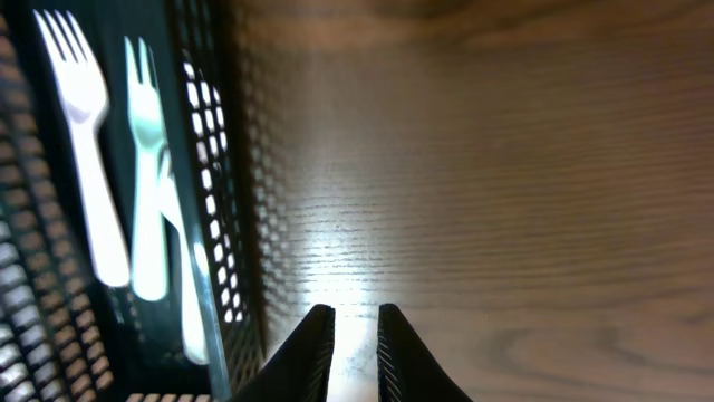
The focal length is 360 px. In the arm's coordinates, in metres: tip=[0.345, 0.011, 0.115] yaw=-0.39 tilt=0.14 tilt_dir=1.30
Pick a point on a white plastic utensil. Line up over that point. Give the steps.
White plastic utensil: pixel (150, 266)
Where the gripper would land: (358, 196)
Gap right in the image ≈ -0.135 m
Gap up in the image ≈ -0.049 m
Image right, in the arm's axes = (cos(yaw), sin(yaw)) = (cos(-0.39), sin(-0.39)) = (0.925, -0.380)
Image up, in the arm's axes = (-sin(yaw), cos(yaw)) = (0.380, 0.925)
Move = gap right · image right + gap up · image up = -0.135 · (0.925, -0.380) + (-0.049) · (0.380, 0.925) = (-0.143, 0.006) m
Target = tip + move = (0.345, 0.011) + (-0.143, 0.006) = (0.202, 0.017) m
Distance to move = √((-0.143)² + 0.006²) = 0.143 m
Lined up before the move (within 0.02 m)? 0.143 ≥ 0.02, so no
